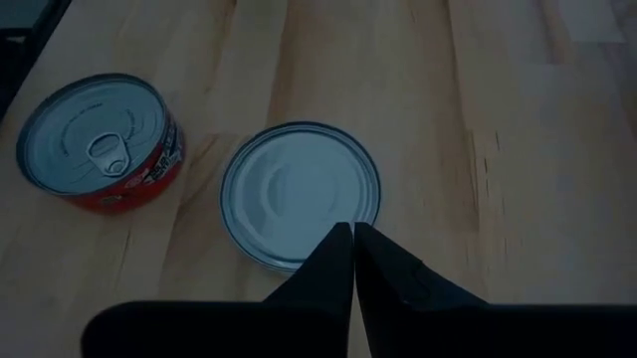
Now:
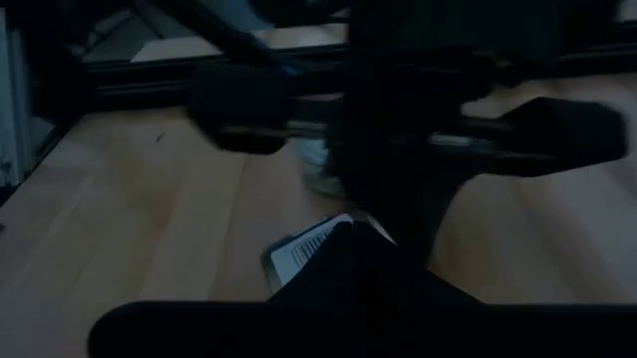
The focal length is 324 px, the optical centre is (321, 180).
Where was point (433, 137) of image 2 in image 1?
out of view
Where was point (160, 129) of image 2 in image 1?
out of view
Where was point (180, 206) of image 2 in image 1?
out of view
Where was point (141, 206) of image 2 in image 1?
out of view
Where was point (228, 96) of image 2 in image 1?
out of view
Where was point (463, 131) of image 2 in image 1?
moved
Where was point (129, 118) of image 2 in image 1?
out of view
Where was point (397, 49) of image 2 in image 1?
moved
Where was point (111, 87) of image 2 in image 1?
out of view
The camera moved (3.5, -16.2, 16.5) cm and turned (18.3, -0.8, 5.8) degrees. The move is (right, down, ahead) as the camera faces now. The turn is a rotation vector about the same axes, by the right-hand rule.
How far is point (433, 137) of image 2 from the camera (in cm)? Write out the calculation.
Match in image 1: out of view, so can't triangulate
Depth by eye ≈ 13.5 cm
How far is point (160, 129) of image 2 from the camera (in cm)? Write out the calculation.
Match in image 1: out of view, so can't triangulate
Depth by eye ≈ 30.7 cm
